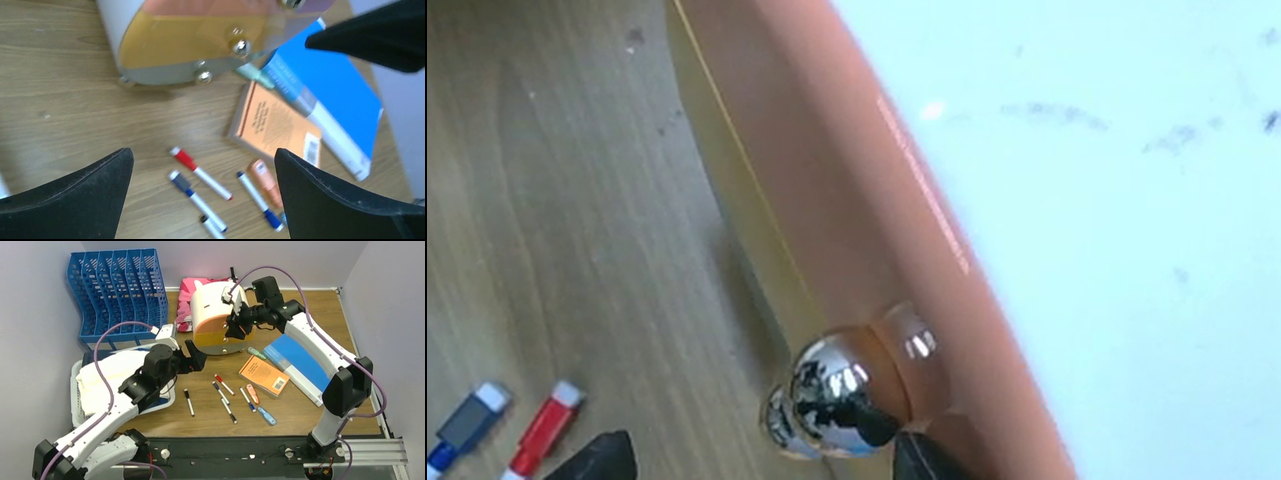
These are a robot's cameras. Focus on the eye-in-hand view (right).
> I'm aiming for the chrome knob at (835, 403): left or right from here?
Looks like right.
